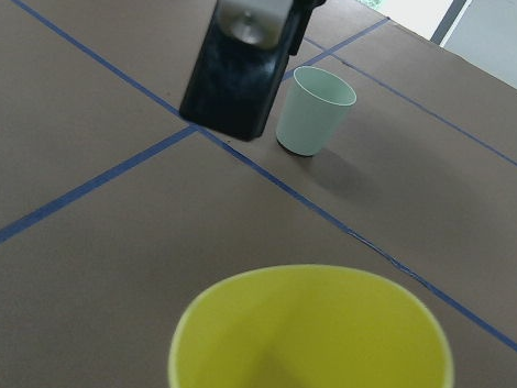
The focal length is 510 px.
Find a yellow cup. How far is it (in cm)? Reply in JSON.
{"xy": [284, 330], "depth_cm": 20.4}
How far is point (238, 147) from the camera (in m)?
0.565
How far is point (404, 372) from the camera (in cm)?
18.6
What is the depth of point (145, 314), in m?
0.363
